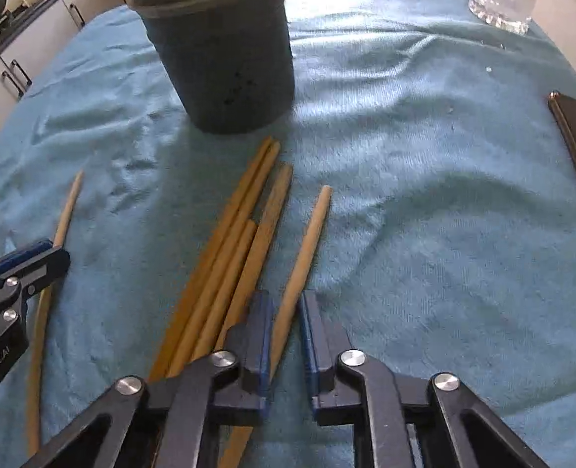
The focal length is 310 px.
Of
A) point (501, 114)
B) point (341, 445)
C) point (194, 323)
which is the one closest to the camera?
point (341, 445)

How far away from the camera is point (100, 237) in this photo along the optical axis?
158mm

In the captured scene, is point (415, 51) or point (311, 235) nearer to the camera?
point (311, 235)

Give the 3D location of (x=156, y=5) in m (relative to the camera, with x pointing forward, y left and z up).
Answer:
(0.095, 0.057, 0.099)

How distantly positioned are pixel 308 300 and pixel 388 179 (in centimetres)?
7.8

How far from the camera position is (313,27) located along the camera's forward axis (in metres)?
0.221

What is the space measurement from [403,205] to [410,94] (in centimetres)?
8.7

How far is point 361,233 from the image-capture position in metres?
0.140

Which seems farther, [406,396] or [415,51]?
[415,51]

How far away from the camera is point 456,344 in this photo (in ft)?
0.372

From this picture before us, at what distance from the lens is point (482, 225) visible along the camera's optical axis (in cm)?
13.3

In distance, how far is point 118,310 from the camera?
13.8 cm

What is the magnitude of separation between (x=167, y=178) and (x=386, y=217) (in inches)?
4.91

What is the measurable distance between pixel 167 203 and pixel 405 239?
0.419 ft

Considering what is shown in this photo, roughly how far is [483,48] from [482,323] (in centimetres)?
23.6

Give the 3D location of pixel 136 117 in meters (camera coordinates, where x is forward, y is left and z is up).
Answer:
(0.198, 0.115, 0.088)

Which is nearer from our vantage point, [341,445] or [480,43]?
[341,445]

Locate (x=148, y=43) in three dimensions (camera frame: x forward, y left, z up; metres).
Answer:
(0.256, 0.151, 0.206)

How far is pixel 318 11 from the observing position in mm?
236

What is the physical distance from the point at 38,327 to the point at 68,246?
2.24 inches

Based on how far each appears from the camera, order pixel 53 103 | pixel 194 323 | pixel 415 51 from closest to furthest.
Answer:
pixel 194 323, pixel 415 51, pixel 53 103

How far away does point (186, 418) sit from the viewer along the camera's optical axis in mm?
54

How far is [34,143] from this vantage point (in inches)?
8.54
